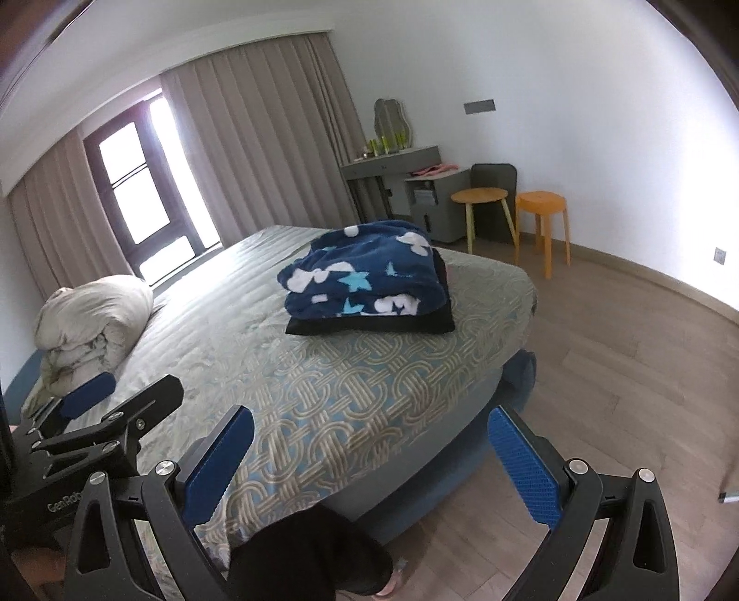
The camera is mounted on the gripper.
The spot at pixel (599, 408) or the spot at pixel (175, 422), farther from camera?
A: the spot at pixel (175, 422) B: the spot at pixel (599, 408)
B: the spot at pixel (599, 408)
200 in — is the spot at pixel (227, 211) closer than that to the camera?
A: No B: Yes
B: Yes
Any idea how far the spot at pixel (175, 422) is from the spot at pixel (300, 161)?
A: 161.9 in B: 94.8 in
B: 94.8 in
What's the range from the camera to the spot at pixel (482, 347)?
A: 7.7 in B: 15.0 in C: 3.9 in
B: 15.0 in
